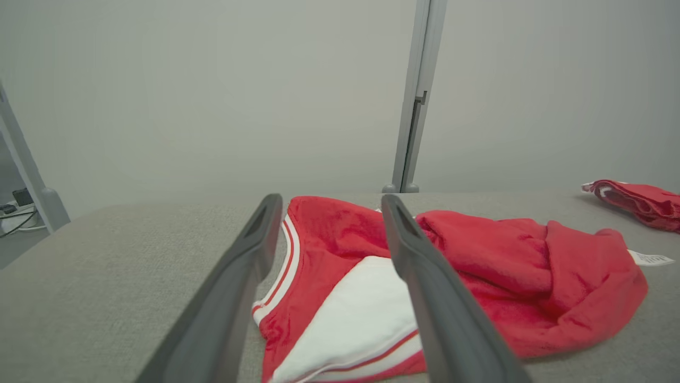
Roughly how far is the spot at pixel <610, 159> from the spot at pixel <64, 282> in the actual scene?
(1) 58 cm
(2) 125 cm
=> (2)
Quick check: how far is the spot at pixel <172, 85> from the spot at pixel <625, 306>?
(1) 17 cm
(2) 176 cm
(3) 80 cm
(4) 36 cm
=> (3)
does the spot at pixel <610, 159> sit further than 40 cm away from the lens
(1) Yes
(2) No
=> (1)
